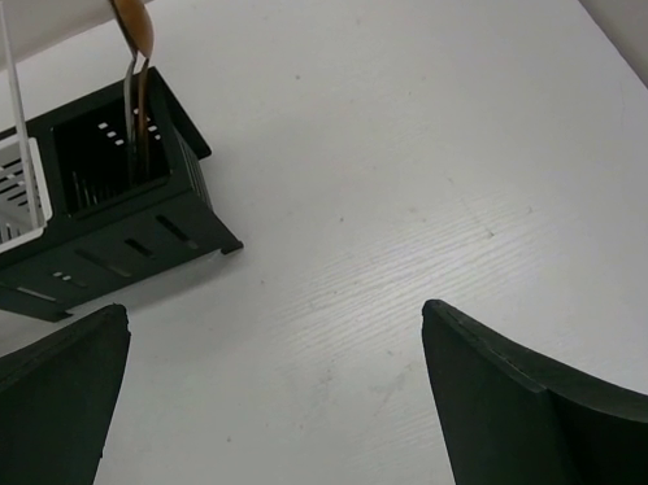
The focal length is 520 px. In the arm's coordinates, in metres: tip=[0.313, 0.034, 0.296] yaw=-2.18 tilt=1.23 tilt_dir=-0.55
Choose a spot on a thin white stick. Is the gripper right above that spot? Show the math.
Thin white stick: pixel (8, 42)
Where the gripper would land: (352, 389)
Offset right in the image: about -0.192 m
Offset up in the image: about 0.205 m
Image right, in the arm's axes = (cos(yaw), sin(yaw)) = (cos(-2.18), sin(-2.18)) = (-0.572, -0.820)
Image up, in the arm's axes = (-sin(yaw), cos(yaw)) = (0.820, -0.572)
Move = offset right * image right + offset up * image up = -0.192 * (-0.572, -0.820) + 0.205 * (0.820, -0.572) = (0.278, 0.040) m
Goal = tip + move = (0.313, 0.034) + (0.278, 0.040) = (0.591, 0.074) m
Length of the move = sqrt(0.278^2 + 0.040^2) = 0.281 m
Lined up (within 0.02 m)? 0.281 >= 0.02, so no
